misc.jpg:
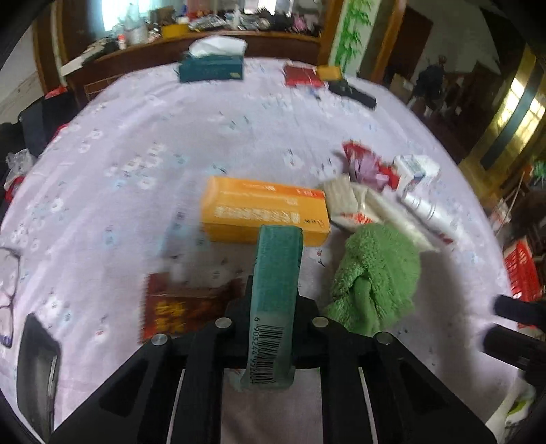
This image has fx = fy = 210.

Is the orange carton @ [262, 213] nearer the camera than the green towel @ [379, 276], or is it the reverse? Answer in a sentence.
Between the orange carton @ [262, 213] and the green towel @ [379, 276], the lens is nearest to the green towel.
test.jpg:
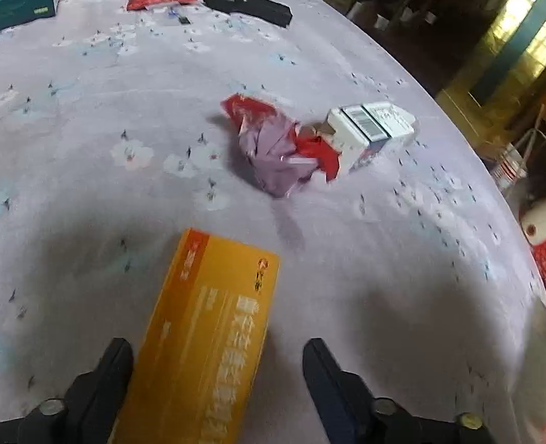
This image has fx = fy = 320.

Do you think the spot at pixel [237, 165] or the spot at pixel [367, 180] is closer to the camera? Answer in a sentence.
Comparing how far the spot at pixel [237, 165] and the spot at pixel [367, 180] are from the camera, the nearer is the spot at pixel [237, 165].
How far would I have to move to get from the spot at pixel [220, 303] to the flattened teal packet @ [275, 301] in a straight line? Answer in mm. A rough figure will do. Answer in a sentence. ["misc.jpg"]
Between the spot at pixel [220, 303] and the flattened teal packet @ [275, 301], the distance is 58 mm.
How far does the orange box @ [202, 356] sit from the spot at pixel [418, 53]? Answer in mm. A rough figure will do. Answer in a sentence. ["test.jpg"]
The spot at pixel [418, 53] and the orange box @ [202, 356] are 2940 mm apart.
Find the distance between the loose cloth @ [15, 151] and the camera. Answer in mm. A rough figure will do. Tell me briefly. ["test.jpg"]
The loose cloth @ [15, 151] sits 150 mm from the camera.
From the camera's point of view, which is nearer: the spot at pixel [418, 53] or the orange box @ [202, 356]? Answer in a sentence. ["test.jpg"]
Between the spot at pixel [418, 53] and the orange box @ [202, 356], the lens is nearest to the orange box @ [202, 356].
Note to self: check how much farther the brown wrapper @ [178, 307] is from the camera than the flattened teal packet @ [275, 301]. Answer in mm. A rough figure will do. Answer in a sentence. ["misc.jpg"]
Depth-wise, the brown wrapper @ [178, 307] exceeds the flattened teal packet @ [275, 301] by 34 mm.
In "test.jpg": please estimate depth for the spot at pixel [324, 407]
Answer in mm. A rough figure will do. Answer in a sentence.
The distance from the camera to the spot at pixel [324, 407] is 87 mm.
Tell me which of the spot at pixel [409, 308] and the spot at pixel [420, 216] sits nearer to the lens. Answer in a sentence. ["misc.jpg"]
Looking at the spot at pixel [409, 308] and the spot at pixel [420, 216], the camera sits closer to the spot at pixel [409, 308].
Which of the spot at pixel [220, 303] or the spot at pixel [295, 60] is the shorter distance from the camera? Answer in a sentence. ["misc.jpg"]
Of the two, the spot at pixel [220, 303] and the spot at pixel [295, 60], the one nearest the camera is the spot at pixel [220, 303].
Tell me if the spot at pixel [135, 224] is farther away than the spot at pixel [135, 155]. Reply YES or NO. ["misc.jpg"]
NO
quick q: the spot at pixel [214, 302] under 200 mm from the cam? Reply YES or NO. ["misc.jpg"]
YES
